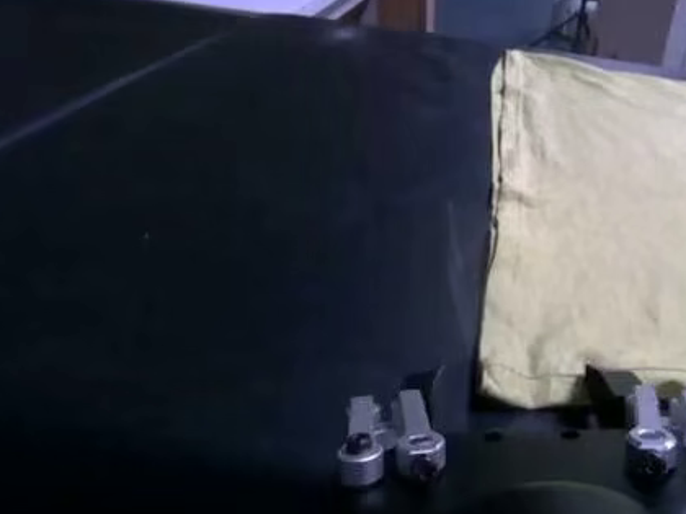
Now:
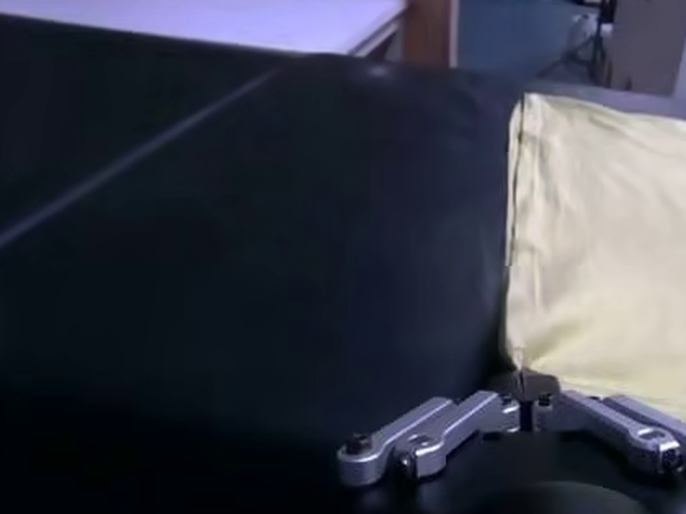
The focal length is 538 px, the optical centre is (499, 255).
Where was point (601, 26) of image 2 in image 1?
[586, 3]
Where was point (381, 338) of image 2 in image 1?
[330, 327]
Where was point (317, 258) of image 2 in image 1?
[261, 234]
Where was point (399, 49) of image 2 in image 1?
[373, 16]
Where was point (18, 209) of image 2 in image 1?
out of view
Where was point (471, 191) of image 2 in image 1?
[442, 161]
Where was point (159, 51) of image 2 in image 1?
[98, 7]
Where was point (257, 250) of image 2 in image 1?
[189, 225]
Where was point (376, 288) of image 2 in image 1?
[328, 268]
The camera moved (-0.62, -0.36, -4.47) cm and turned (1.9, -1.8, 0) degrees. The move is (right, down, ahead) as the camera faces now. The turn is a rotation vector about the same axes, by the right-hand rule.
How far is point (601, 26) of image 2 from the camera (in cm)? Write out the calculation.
In image 1: (586, 3)
Lens distortion: small
With the camera's turn undone = (586, 3) rotated by (-1.9, 1.8, 0) degrees = (602, 23)
Parallax in y = 23 - 26 = -3 px, too small to triangulate
Depth ~ 376.2 cm
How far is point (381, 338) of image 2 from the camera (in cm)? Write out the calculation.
In image 1: (330, 327)
Lens distortion: small
With the camera's turn undone = (330, 327) rotated by (-1.9, 1.8, 0) degrees = (348, 344)
Parallax in x = 348 - 381 = -33 px
Pixels from centre = 348 - 499 = -151 px
Depth = (focal length * move right - pixels from centre * move ahead) / parallax = (538 * (-0.62) - (-151) * (-4.47)) / (-33) = (-333.56 - 674.97) / (-33) = -1008.53 / (-33) = 30.6 cm
